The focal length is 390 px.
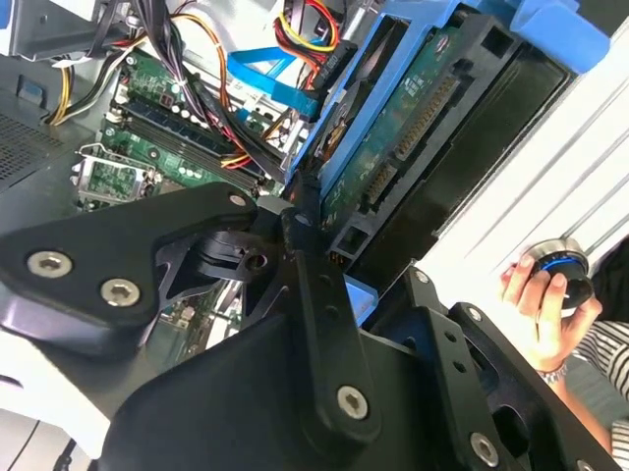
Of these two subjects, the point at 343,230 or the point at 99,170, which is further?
the point at 99,170

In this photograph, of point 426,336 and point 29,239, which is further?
point 426,336

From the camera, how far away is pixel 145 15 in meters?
0.238

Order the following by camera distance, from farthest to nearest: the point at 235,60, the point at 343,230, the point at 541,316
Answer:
1. the point at 541,316
2. the point at 235,60
3. the point at 343,230

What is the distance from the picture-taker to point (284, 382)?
2.68 inches

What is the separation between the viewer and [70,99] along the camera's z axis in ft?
1.164

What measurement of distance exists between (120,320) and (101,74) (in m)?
0.353

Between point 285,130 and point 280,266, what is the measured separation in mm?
230

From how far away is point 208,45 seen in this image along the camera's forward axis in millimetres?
335

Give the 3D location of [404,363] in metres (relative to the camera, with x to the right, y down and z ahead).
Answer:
(0.020, 0.029, 0.086)

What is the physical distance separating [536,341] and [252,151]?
14.79 inches

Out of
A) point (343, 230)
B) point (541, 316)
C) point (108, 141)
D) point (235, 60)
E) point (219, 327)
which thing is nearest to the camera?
point (343, 230)

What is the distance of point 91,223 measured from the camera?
0.075 meters

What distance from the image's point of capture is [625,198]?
40.8 centimetres

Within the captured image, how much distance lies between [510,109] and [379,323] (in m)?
0.068

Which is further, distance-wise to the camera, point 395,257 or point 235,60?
point 235,60

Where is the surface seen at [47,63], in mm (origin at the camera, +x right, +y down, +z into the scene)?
(-237, -153, 344)

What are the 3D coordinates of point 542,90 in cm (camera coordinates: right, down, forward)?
(5.4, -3.4, 9.0)

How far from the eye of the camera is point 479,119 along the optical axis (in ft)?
0.314

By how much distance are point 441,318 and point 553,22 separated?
0.230ft

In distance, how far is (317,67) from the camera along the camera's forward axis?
18.3 centimetres

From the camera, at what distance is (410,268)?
0.399 ft

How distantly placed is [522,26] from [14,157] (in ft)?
1.149
